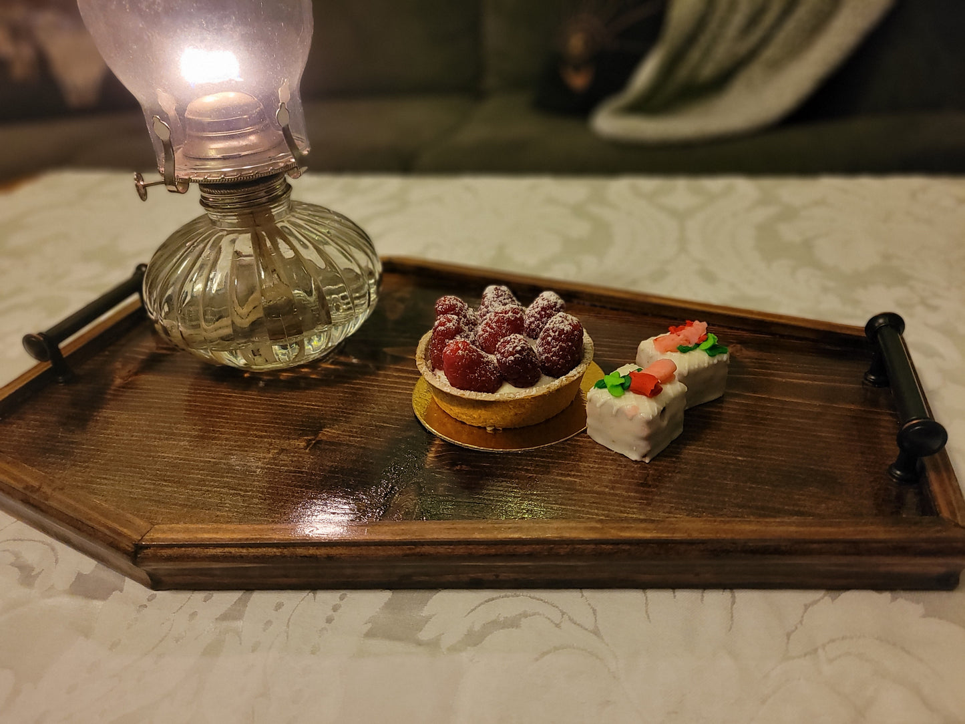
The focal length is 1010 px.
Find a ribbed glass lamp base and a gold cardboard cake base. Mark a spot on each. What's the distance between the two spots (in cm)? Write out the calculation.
Ribbed glass lamp base: pixel (262, 279), depth ~ 49.6 cm
Gold cardboard cake base: pixel (509, 435), depth ~ 45.6 cm
Gap in the image plane ~ 14.2 cm
Depth gap = 49.6 - 45.6 = 4.0 cm
Straight-line distance = sqrt(gap in the image plane**2 + depth gap**2) = sqrt(14.2**2 + 4.0**2) = 14.8 cm
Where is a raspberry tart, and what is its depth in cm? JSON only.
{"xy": [505, 359], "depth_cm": 44.2}
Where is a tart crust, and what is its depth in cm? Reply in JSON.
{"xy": [505, 401], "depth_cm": 44.3}
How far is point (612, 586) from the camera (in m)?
0.41
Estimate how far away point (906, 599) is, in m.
0.40
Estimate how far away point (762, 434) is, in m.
0.45
